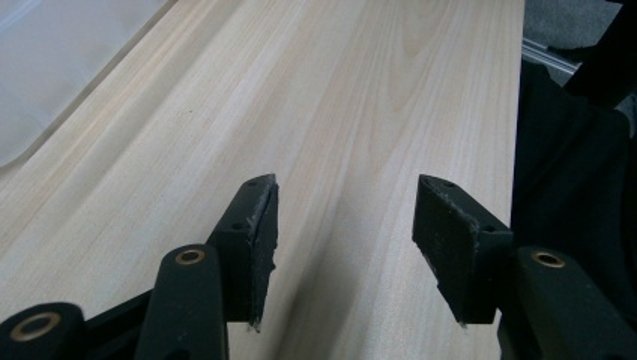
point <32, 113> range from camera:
122 millimetres
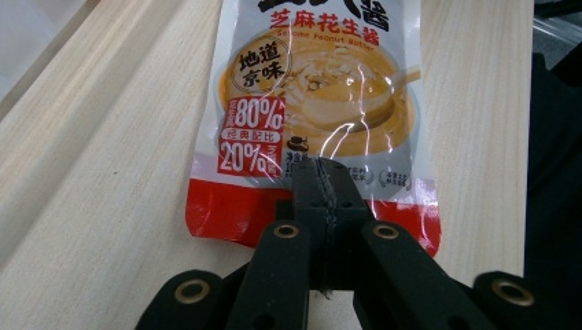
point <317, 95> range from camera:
108 millimetres
